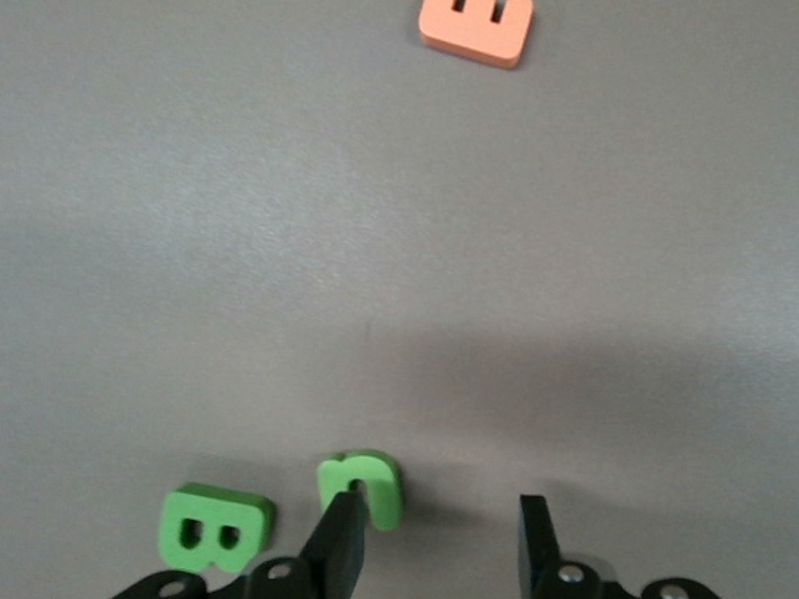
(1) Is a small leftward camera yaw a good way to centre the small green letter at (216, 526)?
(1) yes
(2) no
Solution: (1) yes
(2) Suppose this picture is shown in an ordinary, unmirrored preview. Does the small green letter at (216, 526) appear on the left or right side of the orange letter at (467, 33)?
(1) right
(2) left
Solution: (2) left
